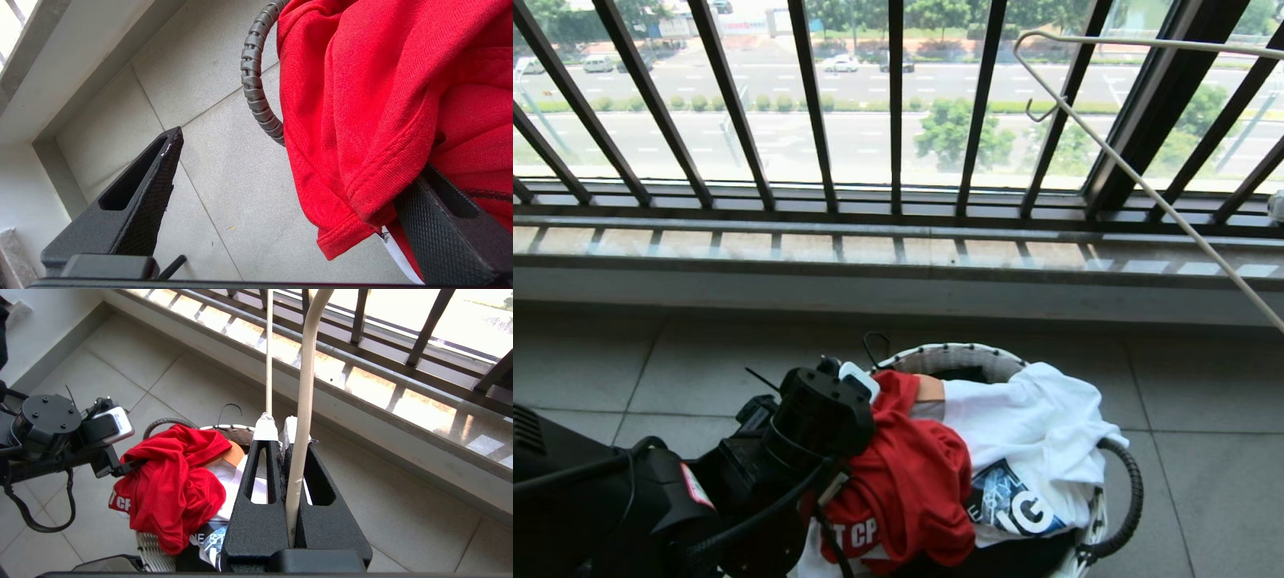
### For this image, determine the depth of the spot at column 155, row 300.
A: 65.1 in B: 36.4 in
B

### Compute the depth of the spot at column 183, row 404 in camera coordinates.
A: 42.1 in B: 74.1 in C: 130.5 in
A

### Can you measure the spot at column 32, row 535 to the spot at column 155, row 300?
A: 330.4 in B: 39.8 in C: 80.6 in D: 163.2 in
B

